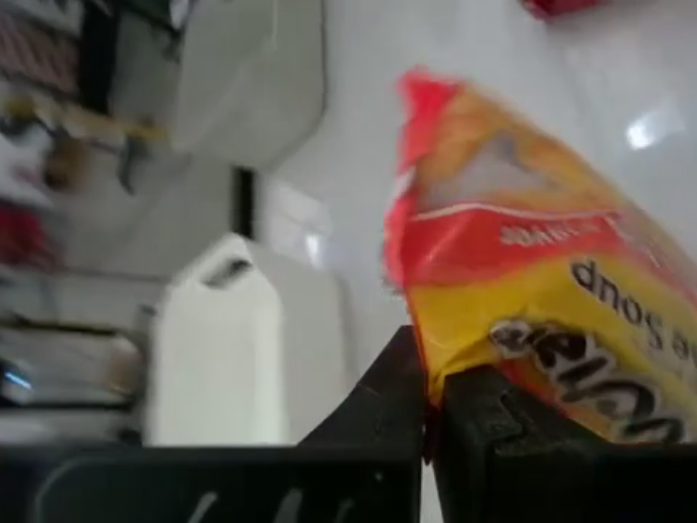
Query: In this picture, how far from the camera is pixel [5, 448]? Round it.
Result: 2.04 m.
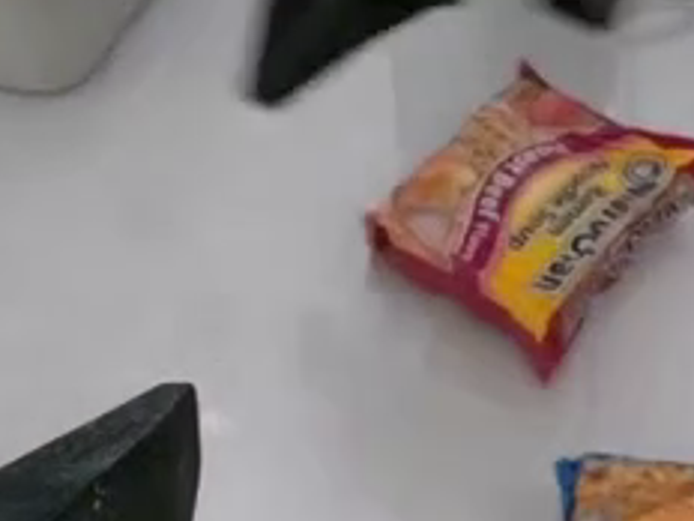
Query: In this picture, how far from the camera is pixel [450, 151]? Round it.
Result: 0.43 m.
